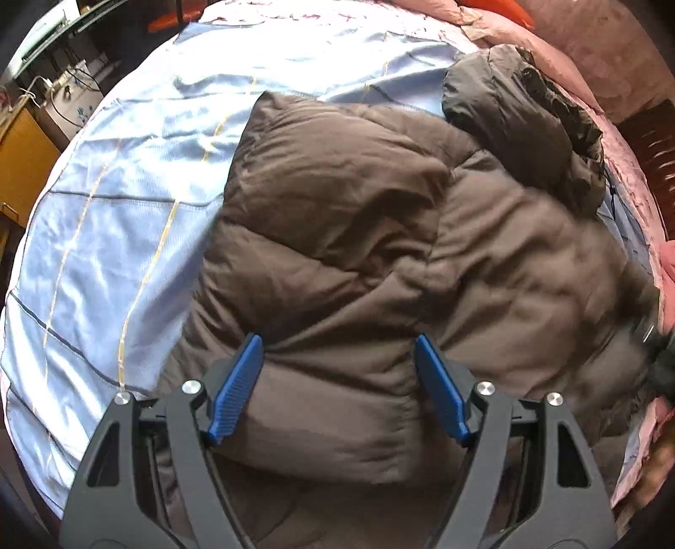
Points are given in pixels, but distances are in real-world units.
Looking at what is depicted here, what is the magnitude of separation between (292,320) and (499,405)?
0.09m

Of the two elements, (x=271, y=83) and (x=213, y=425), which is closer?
(x=213, y=425)

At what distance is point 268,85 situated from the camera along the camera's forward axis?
29.1cm

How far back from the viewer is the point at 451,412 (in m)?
0.07

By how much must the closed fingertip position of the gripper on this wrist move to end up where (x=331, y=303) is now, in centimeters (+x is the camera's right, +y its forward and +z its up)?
(-0.3, -1.1, 1.9)

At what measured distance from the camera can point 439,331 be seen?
124mm

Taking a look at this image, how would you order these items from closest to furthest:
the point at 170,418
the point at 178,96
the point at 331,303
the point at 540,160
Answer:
the point at 170,418, the point at 331,303, the point at 540,160, the point at 178,96

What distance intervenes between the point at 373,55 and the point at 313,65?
126mm

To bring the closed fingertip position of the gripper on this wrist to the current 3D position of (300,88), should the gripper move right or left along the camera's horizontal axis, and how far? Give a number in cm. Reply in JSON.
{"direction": "left", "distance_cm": 5.1}

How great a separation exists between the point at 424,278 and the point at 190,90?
426mm

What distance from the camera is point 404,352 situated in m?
0.12

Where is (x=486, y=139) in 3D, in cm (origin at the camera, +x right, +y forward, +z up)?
(15.9, 21.7, 13.9)

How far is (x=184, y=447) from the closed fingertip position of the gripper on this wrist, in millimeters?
94

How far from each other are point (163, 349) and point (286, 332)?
0.312 feet

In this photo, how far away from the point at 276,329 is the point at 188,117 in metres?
0.32

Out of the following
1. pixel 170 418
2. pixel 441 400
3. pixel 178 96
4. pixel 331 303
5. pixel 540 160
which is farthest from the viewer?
pixel 178 96

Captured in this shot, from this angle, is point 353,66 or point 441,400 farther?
point 353,66

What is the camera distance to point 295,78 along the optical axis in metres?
0.30

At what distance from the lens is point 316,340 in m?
0.12

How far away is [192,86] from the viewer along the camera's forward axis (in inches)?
11.26

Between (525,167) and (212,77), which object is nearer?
(525,167)

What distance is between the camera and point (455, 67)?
0.789ft

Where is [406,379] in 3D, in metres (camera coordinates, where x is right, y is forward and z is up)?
(0.032, 0.112, -0.052)

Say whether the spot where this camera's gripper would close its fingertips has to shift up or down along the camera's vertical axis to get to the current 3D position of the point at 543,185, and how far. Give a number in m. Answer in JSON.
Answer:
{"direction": "up", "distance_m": 0.124}

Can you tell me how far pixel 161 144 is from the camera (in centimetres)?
23.7

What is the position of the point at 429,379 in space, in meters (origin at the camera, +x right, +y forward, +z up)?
(0.038, 0.097, -0.046)

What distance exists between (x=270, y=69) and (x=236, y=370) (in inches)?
16.56
